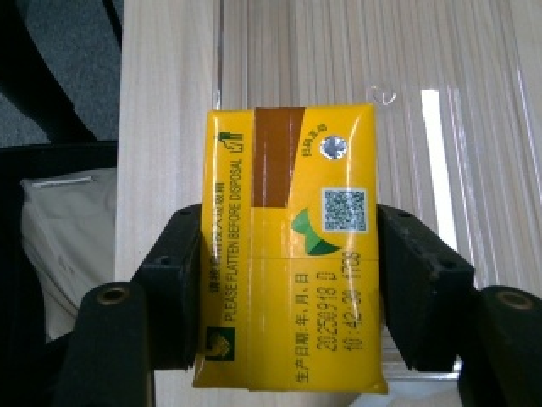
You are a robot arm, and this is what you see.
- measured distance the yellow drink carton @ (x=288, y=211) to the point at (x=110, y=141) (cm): 39.3
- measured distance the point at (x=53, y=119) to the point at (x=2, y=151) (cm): 7.4
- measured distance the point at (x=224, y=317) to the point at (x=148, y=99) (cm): 18.3
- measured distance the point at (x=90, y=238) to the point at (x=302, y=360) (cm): 26.4
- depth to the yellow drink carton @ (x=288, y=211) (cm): 6.9
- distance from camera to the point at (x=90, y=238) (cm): 28.4
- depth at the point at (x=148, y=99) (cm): 21.6
